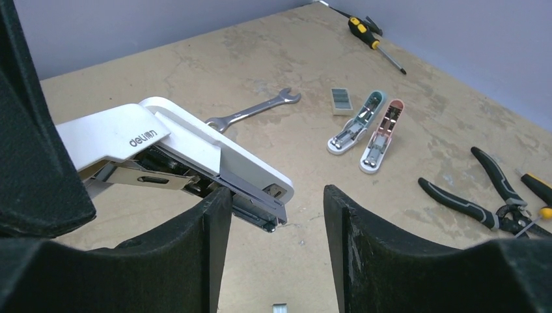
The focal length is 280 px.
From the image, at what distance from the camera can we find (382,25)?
66.3 cm

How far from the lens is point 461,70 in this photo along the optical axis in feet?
1.849

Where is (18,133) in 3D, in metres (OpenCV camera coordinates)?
(-0.062, -0.007, 0.066)

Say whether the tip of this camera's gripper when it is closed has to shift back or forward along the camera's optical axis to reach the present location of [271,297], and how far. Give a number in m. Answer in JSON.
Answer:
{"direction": "forward", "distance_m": 0.136}

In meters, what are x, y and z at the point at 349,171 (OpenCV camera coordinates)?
(0.095, 0.015, 0.393)

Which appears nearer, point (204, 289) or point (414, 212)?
point (204, 289)

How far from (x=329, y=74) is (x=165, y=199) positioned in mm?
367

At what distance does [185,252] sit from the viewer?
0.075 m

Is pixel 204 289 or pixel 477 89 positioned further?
pixel 477 89

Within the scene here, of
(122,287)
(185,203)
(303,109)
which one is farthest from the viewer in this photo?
(303,109)

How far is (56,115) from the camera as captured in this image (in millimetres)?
425

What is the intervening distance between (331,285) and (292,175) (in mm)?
146

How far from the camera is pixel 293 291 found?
291 millimetres

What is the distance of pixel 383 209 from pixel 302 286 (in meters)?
0.143

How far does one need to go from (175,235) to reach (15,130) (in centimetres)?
4.6

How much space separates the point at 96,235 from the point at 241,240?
0.533 ft

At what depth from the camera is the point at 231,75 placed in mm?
512

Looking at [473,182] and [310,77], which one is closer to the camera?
[473,182]

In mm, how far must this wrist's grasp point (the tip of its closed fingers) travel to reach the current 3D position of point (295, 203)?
211

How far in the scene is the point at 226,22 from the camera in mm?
666

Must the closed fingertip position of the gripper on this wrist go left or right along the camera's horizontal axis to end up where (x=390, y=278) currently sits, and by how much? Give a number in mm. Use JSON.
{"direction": "right", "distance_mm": 25}

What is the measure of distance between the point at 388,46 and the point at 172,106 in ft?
2.007

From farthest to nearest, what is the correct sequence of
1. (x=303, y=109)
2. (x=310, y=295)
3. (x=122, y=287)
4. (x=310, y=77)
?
1. (x=310, y=77)
2. (x=303, y=109)
3. (x=310, y=295)
4. (x=122, y=287)

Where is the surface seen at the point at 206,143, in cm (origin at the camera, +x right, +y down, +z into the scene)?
(-3.7, -0.9, 13.8)

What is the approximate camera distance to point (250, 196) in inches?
5.93

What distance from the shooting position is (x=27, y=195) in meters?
0.061

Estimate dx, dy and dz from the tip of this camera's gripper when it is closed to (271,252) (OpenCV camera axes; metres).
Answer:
(-0.009, 0.086, 0.165)
